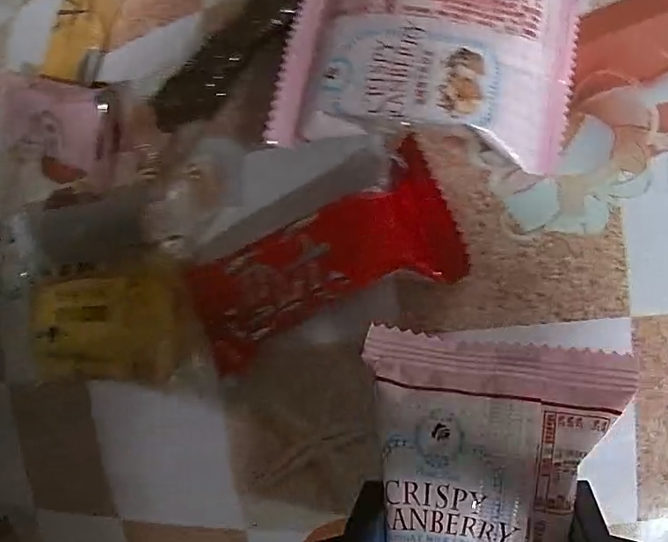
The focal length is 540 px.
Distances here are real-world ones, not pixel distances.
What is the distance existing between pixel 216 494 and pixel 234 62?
0.538 feet

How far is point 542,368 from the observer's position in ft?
0.329

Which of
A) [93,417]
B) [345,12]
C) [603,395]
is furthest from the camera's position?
[93,417]

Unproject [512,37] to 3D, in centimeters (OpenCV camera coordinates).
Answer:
(5.0, -7.4, 15.1)

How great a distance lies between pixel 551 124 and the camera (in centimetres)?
14.9

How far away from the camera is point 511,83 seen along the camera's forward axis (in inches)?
5.85

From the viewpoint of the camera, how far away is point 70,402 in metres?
0.233

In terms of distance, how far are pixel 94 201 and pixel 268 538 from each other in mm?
159

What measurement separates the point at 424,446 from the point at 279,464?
0.329ft

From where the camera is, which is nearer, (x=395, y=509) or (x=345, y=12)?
(x=395, y=509)

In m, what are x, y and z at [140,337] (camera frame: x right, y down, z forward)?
(-0.078, 0.023, 0.206)

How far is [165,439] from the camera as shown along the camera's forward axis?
21.1cm

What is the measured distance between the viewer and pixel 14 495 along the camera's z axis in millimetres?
259

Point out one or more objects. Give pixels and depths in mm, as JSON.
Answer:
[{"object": "pink Crispy Cranberry packet", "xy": [497, 407], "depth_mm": 101}]

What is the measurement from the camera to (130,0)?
0.734 feet

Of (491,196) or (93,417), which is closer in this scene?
(491,196)

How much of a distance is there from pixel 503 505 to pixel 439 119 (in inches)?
4.12

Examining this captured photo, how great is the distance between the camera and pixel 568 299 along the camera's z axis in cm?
15.4
